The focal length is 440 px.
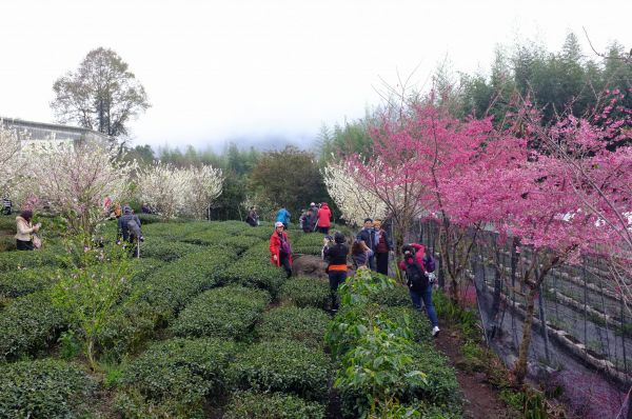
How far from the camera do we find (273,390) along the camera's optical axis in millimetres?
4328

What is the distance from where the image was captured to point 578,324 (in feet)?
24.5

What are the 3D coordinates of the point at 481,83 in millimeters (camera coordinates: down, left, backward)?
(-5620, -7407, -19484)

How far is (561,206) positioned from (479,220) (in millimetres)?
1859

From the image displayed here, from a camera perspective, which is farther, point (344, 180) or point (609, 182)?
point (344, 180)

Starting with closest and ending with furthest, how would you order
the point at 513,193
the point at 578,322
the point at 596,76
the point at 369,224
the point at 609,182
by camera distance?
the point at 609,182, the point at 513,193, the point at 578,322, the point at 369,224, the point at 596,76

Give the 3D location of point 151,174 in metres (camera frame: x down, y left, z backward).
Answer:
(-1.92, 8.96, -23.72)

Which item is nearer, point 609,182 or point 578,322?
point 609,182

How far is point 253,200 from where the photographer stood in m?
26.6

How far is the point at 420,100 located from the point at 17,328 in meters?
7.85

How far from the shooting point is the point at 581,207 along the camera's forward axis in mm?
4883

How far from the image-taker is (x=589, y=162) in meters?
4.61

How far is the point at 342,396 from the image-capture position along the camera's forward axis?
14.0 ft

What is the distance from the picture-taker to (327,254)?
315 inches

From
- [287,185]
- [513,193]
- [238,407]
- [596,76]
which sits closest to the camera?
[238,407]

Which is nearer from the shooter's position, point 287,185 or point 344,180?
point 344,180

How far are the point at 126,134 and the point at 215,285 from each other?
33.5 metres

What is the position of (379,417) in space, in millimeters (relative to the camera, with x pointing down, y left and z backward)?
(1640, -502, -3439)

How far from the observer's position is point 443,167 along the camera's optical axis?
809 centimetres

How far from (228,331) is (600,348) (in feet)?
18.0

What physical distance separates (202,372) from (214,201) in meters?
25.8

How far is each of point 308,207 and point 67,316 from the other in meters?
20.5

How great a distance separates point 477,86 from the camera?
1955cm
